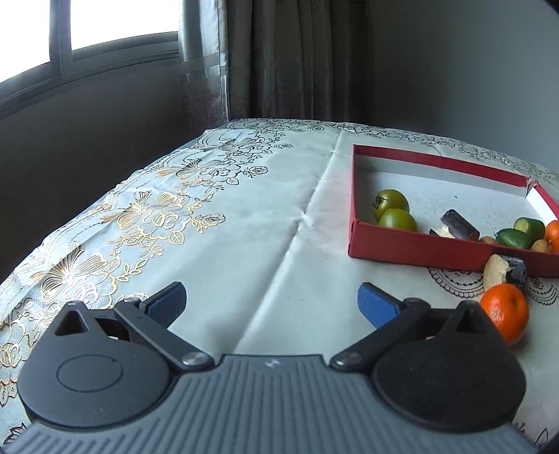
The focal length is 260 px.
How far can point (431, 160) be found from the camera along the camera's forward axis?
0.305 metres

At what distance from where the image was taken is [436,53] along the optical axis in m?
0.815

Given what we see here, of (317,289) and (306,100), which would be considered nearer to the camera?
(317,289)

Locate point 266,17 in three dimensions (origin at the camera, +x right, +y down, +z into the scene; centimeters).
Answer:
(-1.7, -56.4, 56.1)

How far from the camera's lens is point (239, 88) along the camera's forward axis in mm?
648

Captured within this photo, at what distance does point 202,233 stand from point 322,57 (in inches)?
34.15

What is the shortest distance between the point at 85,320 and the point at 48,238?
0.884ft

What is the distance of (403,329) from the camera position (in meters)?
0.072

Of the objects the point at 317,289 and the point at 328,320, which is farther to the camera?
the point at 317,289

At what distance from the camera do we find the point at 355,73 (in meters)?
1.071

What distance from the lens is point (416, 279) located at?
0.579ft

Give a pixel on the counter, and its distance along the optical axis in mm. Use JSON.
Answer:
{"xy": [224, 251], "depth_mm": 216}

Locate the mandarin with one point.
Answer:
[505, 312]

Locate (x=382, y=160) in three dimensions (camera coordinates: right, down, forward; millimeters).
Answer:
(148, -82, 325)

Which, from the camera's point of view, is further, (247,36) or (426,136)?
(247,36)

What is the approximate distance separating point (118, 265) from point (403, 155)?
0.358 meters

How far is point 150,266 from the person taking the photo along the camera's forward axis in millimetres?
201

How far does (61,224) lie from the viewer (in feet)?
1.889

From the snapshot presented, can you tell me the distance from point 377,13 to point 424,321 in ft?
4.628
